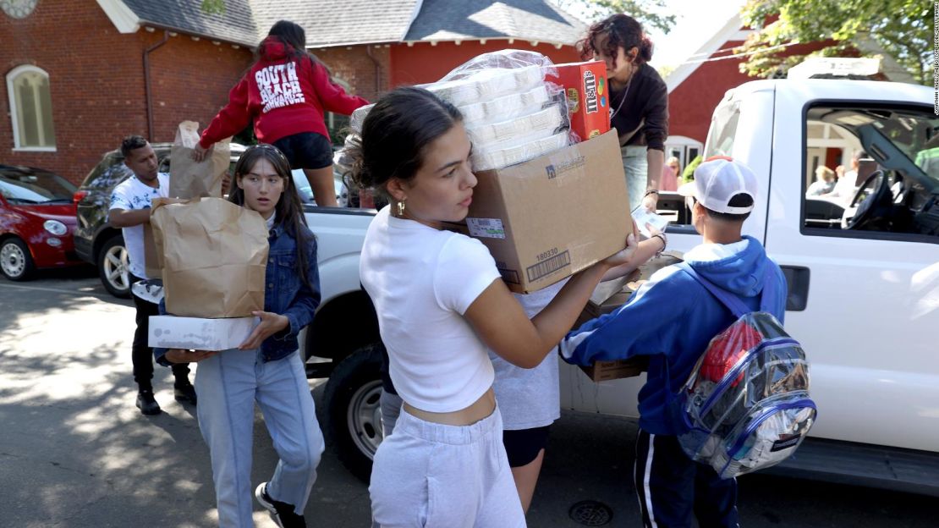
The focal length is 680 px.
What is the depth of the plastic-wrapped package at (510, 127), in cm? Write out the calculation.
Edge pixels: (471, 141), (562, 116)
Physical size ≈ 24.2 cm
Size in pixels = sqrt((562 - 471)^2 + (141 - 116)^2) = 94 px
Distance = focal length * physical size / size in pixels = 680 * 24.2 / 94 = 175.1 cm
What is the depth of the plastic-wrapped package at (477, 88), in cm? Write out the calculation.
Edge pixels: (439, 97), (543, 70)
Physical size ≈ 27.2 cm
Size in pixels = sqrt((543 - 439)^2 + (97 - 70)^2) = 107 px
Distance = focal length * physical size / size in pixels = 680 * 27.2 / 107 = 172.9 cm
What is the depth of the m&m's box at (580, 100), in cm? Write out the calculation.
Edge pixels: (579, 62), (579, 141)
Physical size ≈ 22.5 cm
Size in pixels = 141 - 62 = 79 px
Distance = focal length * physical size / size in pixels = 680 * 22.5 / 79 = 193.7 cm
